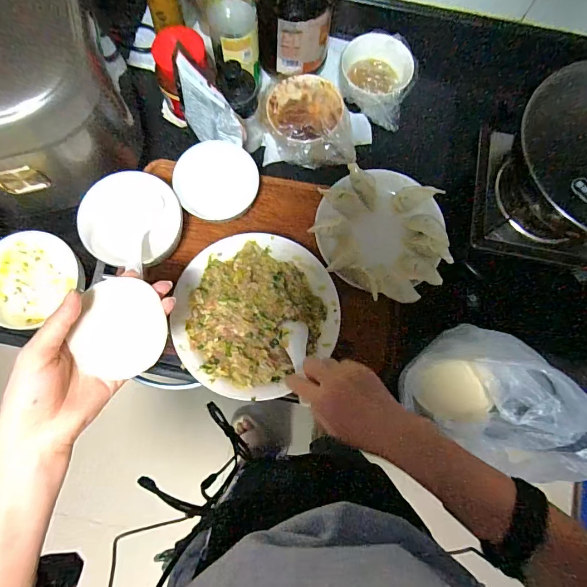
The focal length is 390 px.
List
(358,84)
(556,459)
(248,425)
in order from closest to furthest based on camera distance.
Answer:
1. (556,459)
2. (358,84)
3. (248,425)

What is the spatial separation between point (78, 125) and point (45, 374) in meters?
0.33

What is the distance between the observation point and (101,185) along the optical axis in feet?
1.65

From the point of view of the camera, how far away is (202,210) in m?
0.53

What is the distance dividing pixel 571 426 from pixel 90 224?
633 millimetres

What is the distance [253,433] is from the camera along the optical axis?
130.6 centimetres

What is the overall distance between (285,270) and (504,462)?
14.28 inches

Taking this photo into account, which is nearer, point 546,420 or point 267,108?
point 546,420

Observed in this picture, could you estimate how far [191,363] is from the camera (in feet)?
1.52

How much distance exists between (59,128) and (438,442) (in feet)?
1.76

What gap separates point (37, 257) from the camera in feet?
1.80

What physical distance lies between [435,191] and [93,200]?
1.494 feet

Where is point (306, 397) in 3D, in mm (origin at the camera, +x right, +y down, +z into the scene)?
(13, 107, 403)

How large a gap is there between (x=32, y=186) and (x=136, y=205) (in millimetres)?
125

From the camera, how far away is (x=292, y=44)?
577mm

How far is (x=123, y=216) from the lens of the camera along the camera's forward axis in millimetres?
522

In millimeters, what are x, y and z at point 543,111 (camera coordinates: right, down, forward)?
(378, -276, 594)

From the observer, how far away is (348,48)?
61.8 cm

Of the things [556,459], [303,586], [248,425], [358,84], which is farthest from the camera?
[248,425]

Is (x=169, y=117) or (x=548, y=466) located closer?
(x=548, y=466)

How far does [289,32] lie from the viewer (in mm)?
557

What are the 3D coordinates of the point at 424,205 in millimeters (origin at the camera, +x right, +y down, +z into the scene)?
(183, -124, 549)
